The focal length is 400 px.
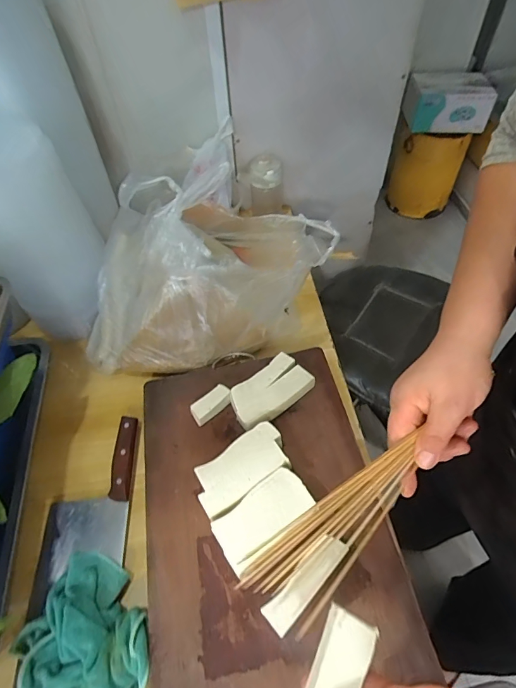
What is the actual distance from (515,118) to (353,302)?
0.754 m

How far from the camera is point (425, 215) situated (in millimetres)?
2151

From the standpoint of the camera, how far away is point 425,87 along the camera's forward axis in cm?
177.0

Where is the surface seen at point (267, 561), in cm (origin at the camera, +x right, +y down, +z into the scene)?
(1.1, 25.2, 45.7)

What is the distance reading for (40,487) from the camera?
58.2cm

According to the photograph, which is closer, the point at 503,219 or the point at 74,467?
the point at 503,219

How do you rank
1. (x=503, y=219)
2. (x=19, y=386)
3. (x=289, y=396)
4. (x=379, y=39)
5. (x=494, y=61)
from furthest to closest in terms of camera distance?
(x=494, y=61) > (x=379, y=39) > (x=289, y=396) > (x=19, y=386) > (x=503, y=219)

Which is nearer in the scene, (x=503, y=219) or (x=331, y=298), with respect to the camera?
(x=503, y=219)

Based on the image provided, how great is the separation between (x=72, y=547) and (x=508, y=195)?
2.099ft

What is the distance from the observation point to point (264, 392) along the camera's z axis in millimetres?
596

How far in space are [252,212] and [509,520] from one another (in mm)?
770

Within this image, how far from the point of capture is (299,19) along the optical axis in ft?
2.361

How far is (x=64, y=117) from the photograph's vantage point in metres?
0.664

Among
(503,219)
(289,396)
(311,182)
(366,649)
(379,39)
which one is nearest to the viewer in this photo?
(366,649)

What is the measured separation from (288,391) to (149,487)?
23.8 cm

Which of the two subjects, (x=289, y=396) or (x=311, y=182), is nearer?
(x=289, y=396)

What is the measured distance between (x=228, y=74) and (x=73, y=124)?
0.307 meters

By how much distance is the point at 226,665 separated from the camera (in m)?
0.422

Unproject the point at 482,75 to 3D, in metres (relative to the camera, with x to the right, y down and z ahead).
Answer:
(1.022, -1.224, 1.805)

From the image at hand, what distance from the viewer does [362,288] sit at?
1.138 meters

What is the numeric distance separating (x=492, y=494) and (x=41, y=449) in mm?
665

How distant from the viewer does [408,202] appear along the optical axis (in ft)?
6.815

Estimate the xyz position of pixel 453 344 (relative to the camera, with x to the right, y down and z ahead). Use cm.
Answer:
(17.7, 0.1, 35.9)
